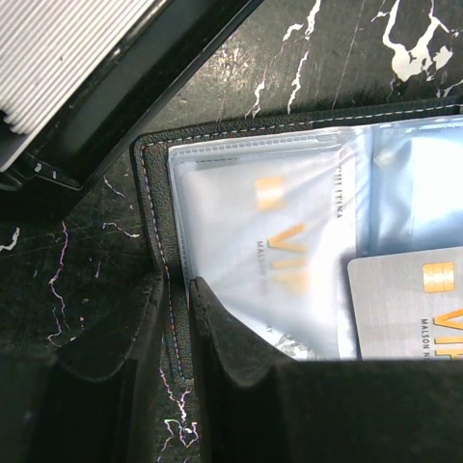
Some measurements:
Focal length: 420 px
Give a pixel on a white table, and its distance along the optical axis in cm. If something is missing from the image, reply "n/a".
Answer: n/a
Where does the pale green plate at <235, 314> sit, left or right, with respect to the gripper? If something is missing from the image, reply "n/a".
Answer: n/a
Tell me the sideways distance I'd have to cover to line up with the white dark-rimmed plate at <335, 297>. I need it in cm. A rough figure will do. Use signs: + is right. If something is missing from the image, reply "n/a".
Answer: n/a
